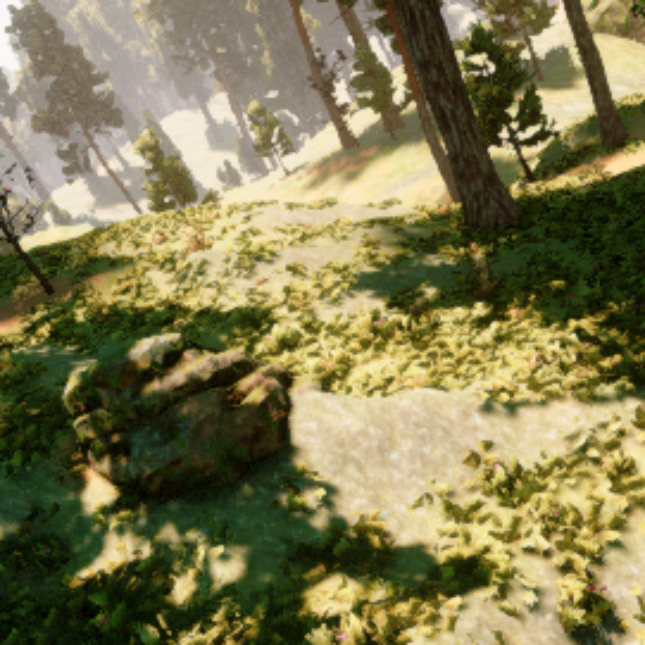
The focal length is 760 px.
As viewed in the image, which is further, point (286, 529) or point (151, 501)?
point (151, 501)

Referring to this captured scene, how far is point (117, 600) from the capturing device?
926 cm

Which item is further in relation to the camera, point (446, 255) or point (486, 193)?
point (486, 193)

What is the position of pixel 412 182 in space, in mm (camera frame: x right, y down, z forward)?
(5608, -8290, 47557)

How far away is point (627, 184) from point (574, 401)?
10.1 m

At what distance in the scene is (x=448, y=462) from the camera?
33.3 feet

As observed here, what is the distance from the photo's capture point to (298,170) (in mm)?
63026

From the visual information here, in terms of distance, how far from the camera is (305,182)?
183 ft

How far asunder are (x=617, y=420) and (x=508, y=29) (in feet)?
164

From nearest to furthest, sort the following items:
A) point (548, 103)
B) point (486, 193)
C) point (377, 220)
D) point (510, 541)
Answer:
point (510, 541), point (486, 193), point (377, 220), point (548, 103)

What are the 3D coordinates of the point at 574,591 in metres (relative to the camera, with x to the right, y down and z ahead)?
(2.79, 2.98, 8.00)

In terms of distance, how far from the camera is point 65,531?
1030cm

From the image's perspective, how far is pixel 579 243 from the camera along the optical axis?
16631 mm

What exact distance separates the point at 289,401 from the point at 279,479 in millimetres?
1344

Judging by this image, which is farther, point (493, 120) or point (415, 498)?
point (493, 120)

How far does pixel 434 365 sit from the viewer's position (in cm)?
1251

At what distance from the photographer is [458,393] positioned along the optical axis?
11.3 m

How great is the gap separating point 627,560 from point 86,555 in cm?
689

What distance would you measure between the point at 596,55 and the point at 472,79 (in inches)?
196

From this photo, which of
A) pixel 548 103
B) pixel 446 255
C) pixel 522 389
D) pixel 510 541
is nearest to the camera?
pixel 510 541

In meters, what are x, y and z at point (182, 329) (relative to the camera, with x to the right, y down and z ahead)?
(-2.72, 0.21, 15.12)

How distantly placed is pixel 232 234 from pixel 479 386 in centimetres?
1086

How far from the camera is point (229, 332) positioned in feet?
48.8
